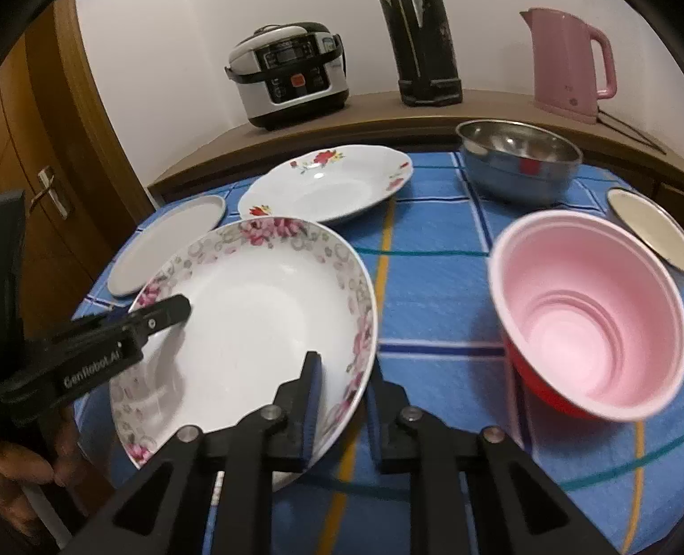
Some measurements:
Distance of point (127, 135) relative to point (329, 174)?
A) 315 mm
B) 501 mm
B
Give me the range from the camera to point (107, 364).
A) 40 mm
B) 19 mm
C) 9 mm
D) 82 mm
D
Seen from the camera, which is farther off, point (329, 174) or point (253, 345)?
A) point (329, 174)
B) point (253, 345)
A
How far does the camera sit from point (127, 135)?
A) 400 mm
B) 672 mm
A
